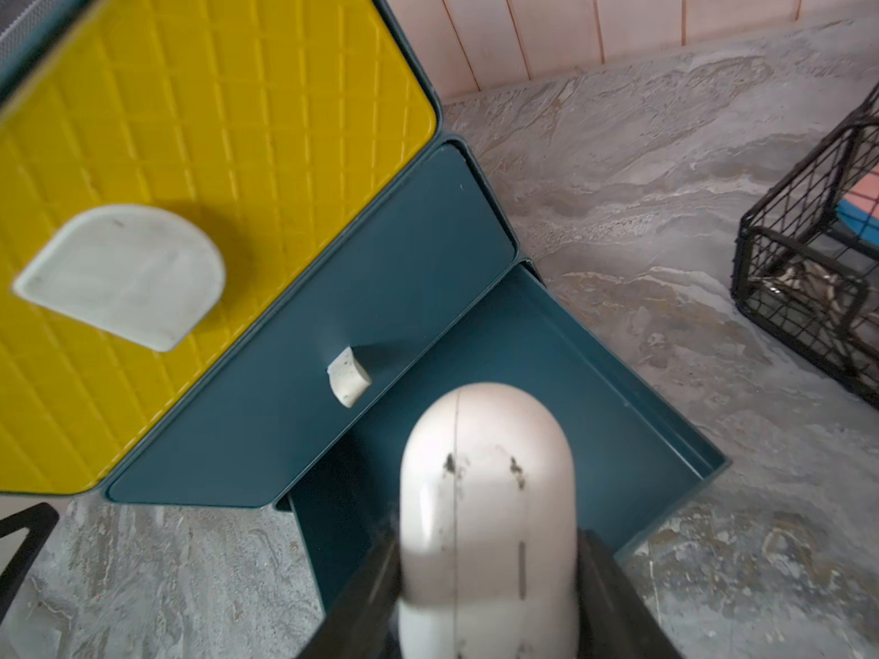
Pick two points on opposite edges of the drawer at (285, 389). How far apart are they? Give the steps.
True size ≈ 17.8 cm
Edge pixels: (172, 503), (483, 193)
Size in pixels = √((483 − 172)² + (503 − 193)²) = 439 px
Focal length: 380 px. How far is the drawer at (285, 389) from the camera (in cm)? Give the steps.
Distance = focal length × true size / size in pixels = 380 × 17.8 / 439 = 15.4 cm
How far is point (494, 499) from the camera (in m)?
0.08
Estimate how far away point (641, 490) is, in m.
0.19
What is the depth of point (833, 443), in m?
0.17
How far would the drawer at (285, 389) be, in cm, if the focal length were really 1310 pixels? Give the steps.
Distance = focal length × true size / size in pixels = 1310 × 17.8 / 439 = 53.1 cm
